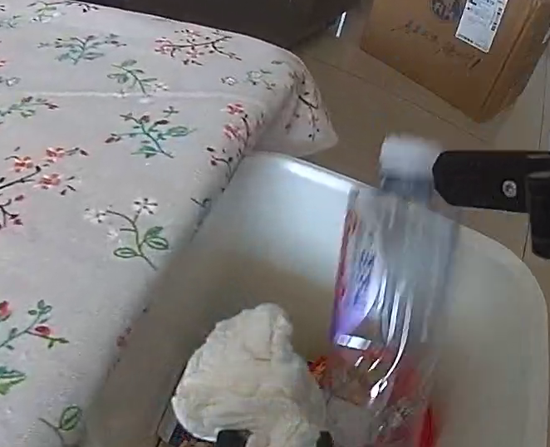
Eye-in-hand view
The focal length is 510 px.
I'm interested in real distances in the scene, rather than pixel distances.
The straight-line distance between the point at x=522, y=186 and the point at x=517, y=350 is 18 cm.
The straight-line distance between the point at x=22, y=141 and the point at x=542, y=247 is 22 cm.
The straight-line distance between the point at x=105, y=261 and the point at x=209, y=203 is 6 cm.
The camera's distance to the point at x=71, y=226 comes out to 19 cm.
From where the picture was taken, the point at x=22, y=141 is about 23 cm away.
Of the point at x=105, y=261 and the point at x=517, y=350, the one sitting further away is the point at x=517, y=350.
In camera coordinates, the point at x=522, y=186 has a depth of 14 cm.
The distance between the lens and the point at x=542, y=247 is 11 cm.
